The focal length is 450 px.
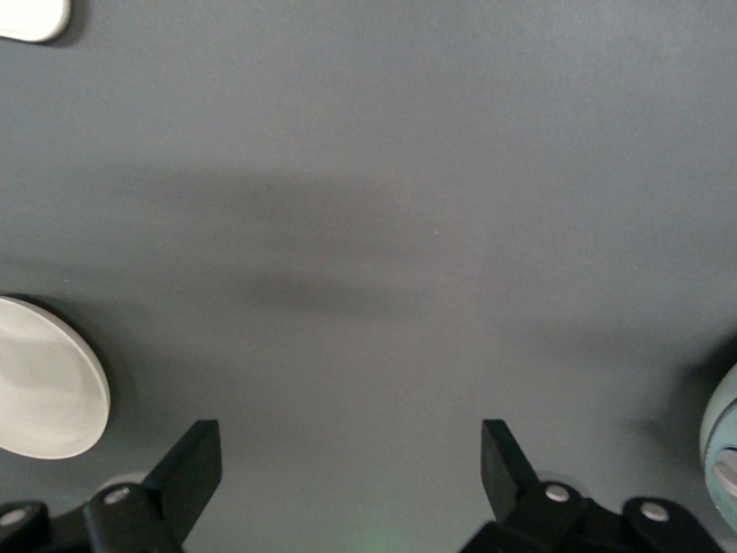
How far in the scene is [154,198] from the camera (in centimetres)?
38.2

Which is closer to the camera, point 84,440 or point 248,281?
point 248,281

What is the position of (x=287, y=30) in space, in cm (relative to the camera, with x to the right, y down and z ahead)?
(-6.1, -17.9, 32.0)

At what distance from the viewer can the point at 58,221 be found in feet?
1.318

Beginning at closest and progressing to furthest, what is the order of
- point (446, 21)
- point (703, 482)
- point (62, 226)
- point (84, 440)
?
1. point (446, 21)
2. point (62, 226)
3. point (703, 482)
4. point (84, 440)

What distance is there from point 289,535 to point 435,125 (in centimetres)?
49.3

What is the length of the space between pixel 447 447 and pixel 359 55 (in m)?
0.370

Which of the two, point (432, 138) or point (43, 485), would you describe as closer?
point (432, 138)

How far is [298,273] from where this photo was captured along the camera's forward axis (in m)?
0.395

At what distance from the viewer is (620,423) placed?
1.376 ft

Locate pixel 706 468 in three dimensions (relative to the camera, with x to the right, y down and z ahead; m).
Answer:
(0.269, 0.153, 0.355)

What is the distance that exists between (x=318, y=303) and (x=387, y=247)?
8.4cm

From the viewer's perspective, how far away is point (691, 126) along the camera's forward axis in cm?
31.5

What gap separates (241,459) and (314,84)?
15.54 inches

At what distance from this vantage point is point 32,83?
0.356 m

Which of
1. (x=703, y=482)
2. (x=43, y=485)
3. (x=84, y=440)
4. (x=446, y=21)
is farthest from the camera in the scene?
(x=43, y=485)

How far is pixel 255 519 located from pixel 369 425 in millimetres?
209

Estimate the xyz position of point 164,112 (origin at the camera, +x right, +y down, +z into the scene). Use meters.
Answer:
(-0.165, -0.132, 0.353)

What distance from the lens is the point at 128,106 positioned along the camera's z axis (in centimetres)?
35.4

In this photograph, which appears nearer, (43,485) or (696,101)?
(696,101)

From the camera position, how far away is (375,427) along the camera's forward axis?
45.4 centimetres

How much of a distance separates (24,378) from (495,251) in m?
0.502

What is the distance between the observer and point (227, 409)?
46.7cm
